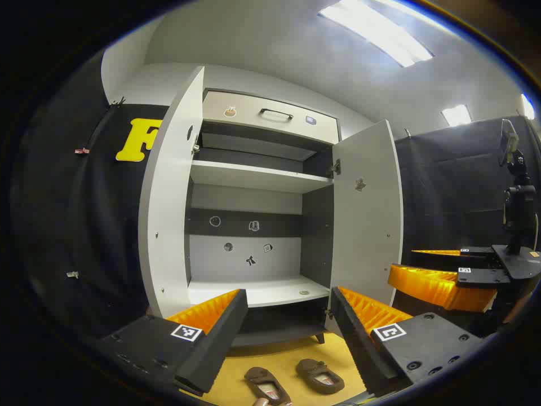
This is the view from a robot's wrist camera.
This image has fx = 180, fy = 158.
- how much farther the surface at (371,131) is than the surface at (352,316): 35.5 cm
- the cabinet @ (261,177) depth: 63.1 cm
- camera-to-surface at (272,114) distance: 58.3 cm
- sensor-to-surface at (283,132) distance: 59.3 cm
- lens-to-surface at (260,92) distance: 185.5 cm
